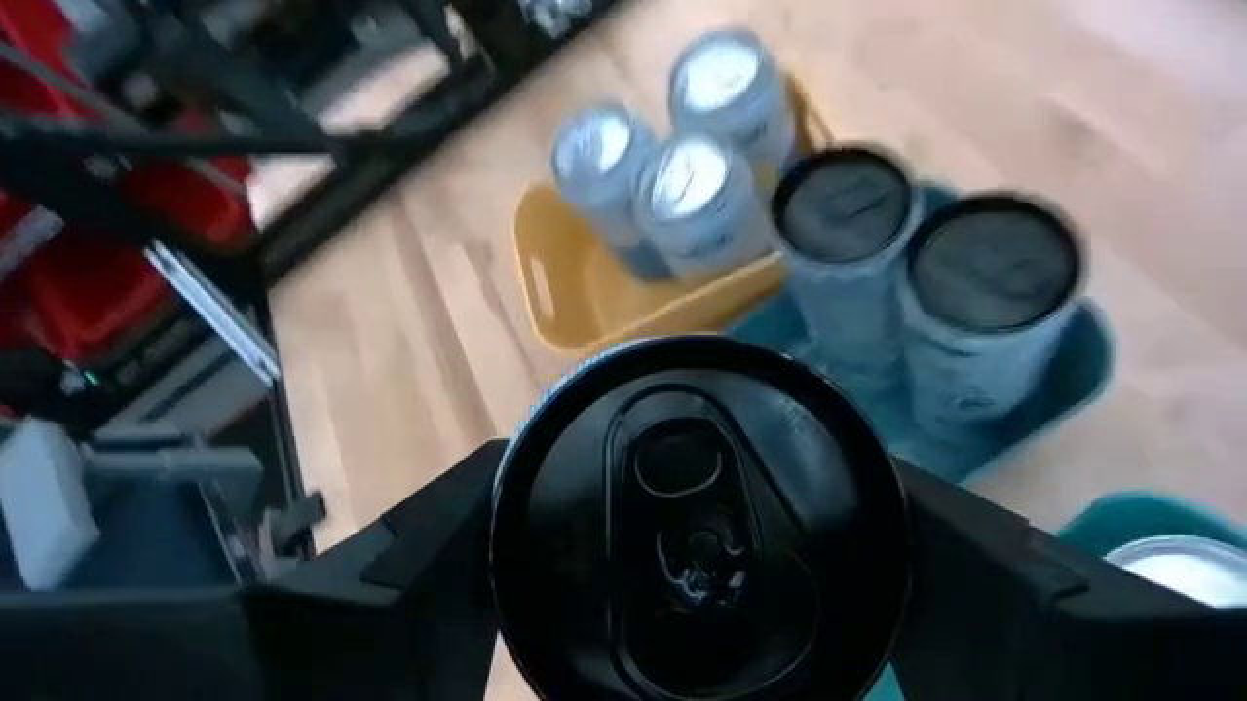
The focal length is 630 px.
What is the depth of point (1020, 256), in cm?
21.0
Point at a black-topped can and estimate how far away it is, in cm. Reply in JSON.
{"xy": [998, 259], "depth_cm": 21.3}
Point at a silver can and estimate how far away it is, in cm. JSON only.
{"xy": [604, 143], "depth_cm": 36.5}
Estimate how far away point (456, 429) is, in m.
0.493
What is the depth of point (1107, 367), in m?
0.258
